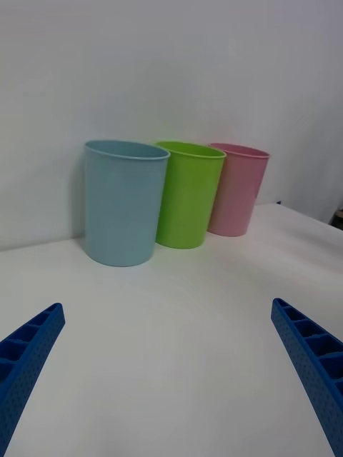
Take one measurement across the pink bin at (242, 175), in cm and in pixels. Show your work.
Real size ≈ 24.5 cm
Edges: (226, 236), (240, 145)
Size in pixels = √((240 − 226)² + (236 − 145)²) = 92 px
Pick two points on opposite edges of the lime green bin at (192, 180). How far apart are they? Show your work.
Real size ≈ 24.4 cm
Edges: (190, 143), (190, 248)
Size in pixels = 248 − 143 = 105 px
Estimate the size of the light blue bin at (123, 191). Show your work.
Real size ≈ 25.6 cm
Edges: (118, 266), (128, 141)
Size in pixels = √((128 − 118)² + (266 − 141)²) = 125 px
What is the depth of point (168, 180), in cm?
57.7
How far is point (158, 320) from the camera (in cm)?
42.8
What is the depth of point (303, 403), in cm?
33.7
